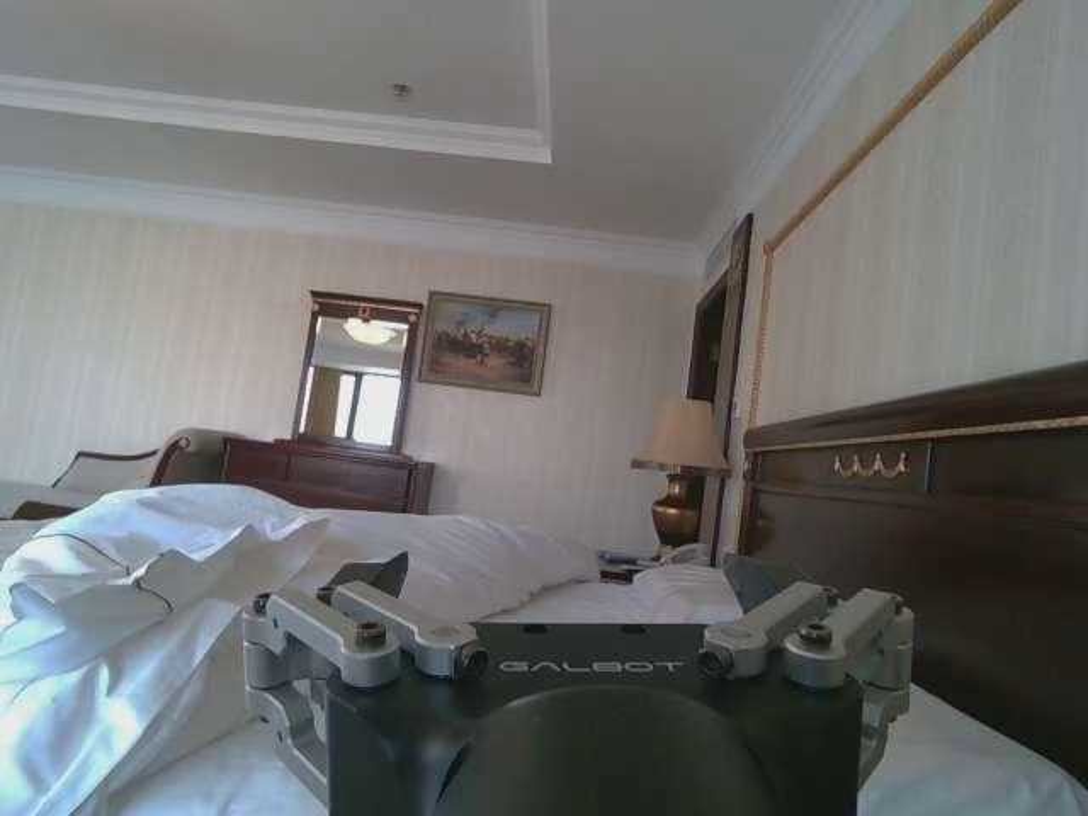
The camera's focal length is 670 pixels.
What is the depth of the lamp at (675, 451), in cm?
288.5
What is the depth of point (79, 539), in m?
0.740
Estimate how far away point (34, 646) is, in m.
0.627
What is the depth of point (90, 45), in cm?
299.8
